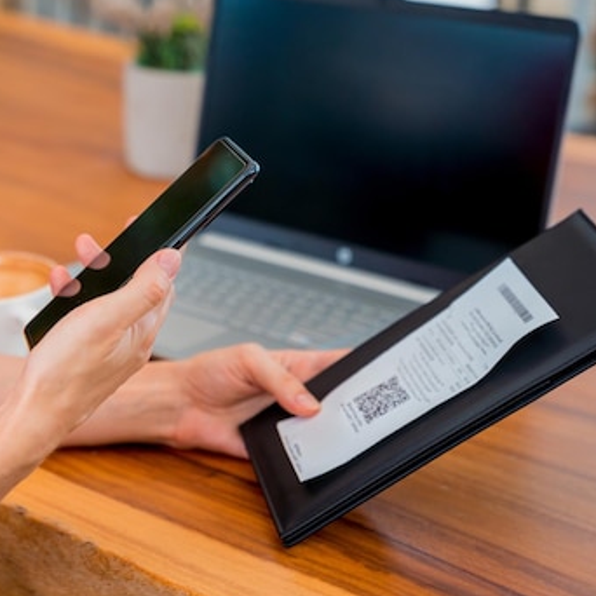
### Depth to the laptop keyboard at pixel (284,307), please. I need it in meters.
1.273m

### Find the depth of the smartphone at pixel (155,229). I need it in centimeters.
101.0cm

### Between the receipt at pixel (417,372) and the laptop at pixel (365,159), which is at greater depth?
the laptop

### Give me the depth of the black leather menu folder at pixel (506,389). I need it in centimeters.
98.4cm

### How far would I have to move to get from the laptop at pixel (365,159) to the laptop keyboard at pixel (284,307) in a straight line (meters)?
0.118m

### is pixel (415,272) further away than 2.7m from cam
no

